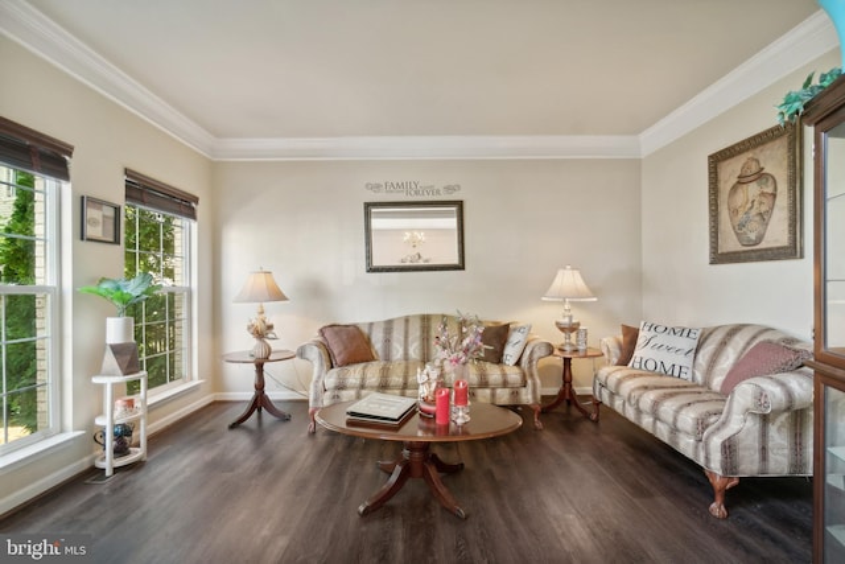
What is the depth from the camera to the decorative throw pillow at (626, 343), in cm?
350.6
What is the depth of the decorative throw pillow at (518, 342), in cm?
370.9
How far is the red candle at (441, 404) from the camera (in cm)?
219.7
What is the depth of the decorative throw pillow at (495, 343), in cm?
379.1
